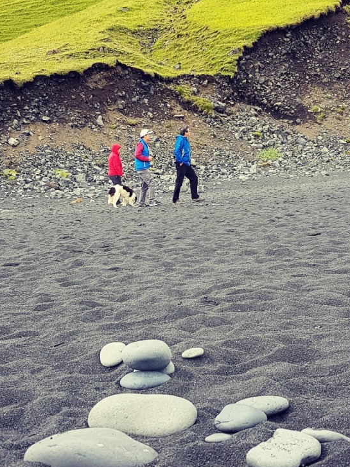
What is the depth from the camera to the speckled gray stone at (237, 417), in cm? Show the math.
Edge pixels: (215, 426), (262, 410)
Actual span across the view ≈ 35.9 cm
Span in the image = √((262 - 215)² + (426 - 410)²) = 50 px
Focal length ≈ 540 px
Distance = focal length · actual span / span in the image = 540 · 35.9 / 50 = 387.7 cm
